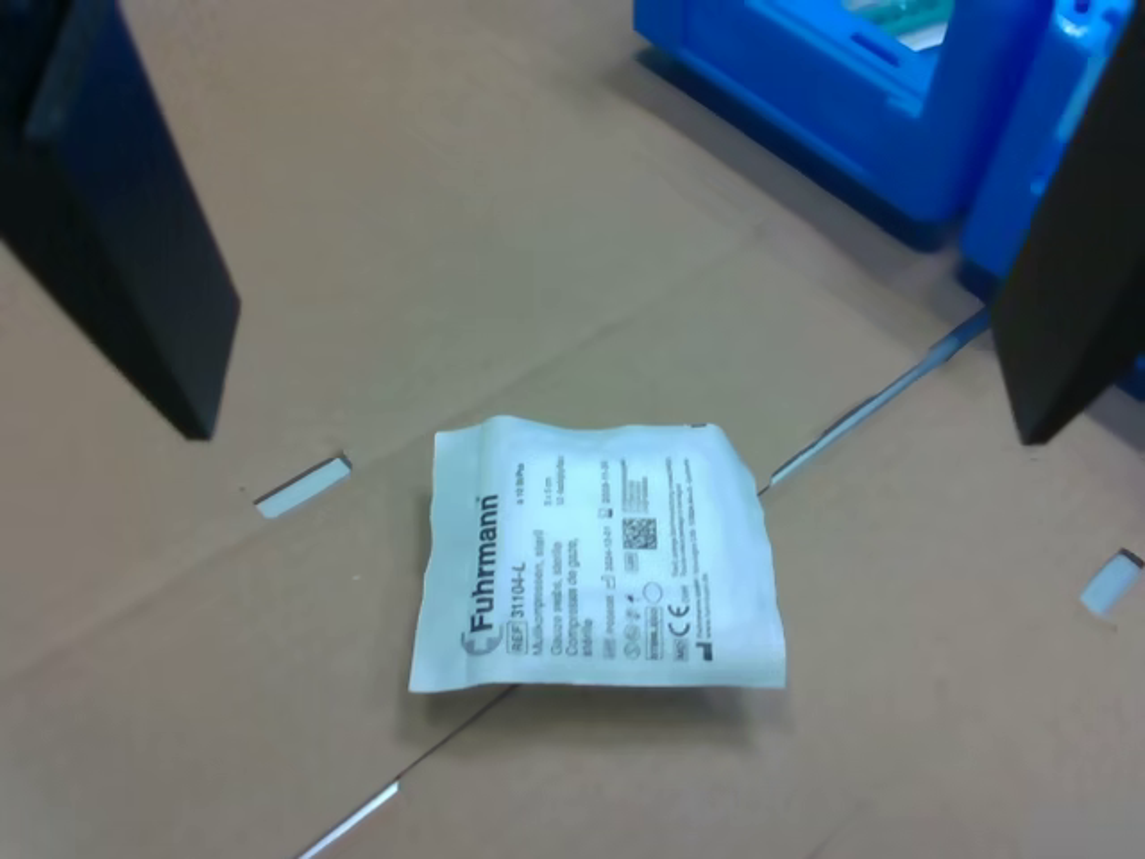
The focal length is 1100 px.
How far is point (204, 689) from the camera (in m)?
0.259
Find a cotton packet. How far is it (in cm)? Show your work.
Position in the image: (600, 557)
Edge pixels: (429, 555), (769, 550)
Size in pixels = √((769 - 429)² + (555 - 550)²) = 340 px
True size ≈ 8.3 cm
Depth = focal length · true size / size in pixels = 1100 · 8.3 / 340 = 26.9 cm
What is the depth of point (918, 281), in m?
0.389
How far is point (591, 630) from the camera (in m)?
0.254
